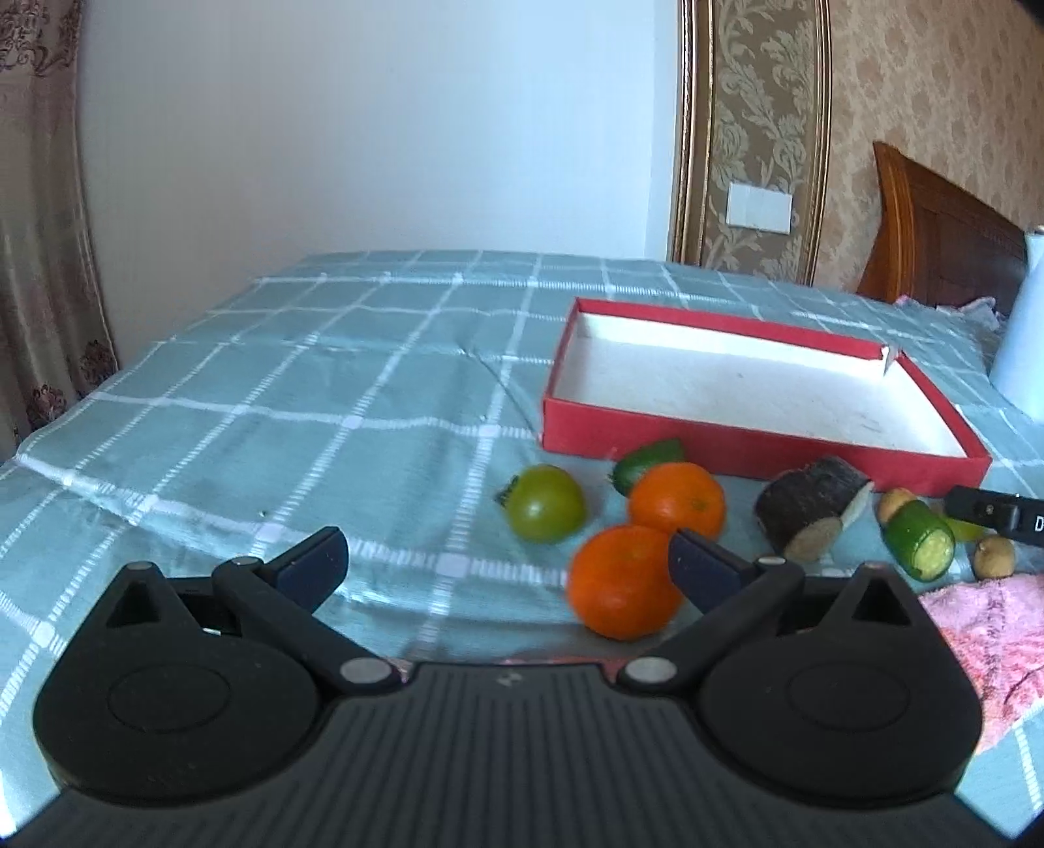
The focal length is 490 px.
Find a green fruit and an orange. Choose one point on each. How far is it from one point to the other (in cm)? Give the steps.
Green fruit: pixel (545, 507), depth ≈ 19.5 cm
Orange: pixel (621, 593), depth ≈ 15.2 cm
Difference in the image plane ≈ 3.1 cm
Depth difference = 19.5 - 15.2 = 4.3 cm
Distance = √(difference in the image plane² + depth difference²) = √(3.1² + 4.3²) = 5.3 cm
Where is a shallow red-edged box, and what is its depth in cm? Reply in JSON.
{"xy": [759, 398], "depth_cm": 32.5}
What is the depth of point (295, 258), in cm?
85.5
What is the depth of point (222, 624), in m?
0.08
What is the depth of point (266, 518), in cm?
21.2
